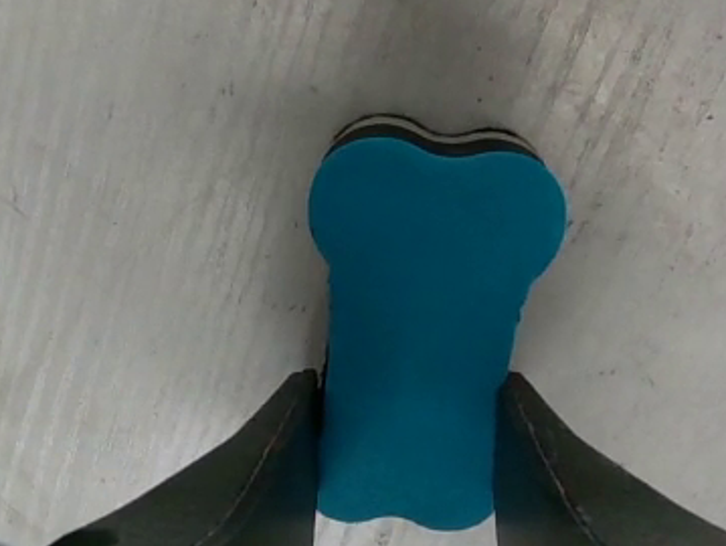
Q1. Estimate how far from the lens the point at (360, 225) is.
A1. Roughly 4.9 in.

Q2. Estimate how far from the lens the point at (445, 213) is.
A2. Roughly 4.9 in.

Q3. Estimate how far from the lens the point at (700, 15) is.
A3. Roughly 5.1 in.

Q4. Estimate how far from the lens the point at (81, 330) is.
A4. Roughly 6.1 in.

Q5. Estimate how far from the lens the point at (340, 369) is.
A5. Roughly 5.3 in.

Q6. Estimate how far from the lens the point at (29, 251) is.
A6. Roughly 5.9 in.

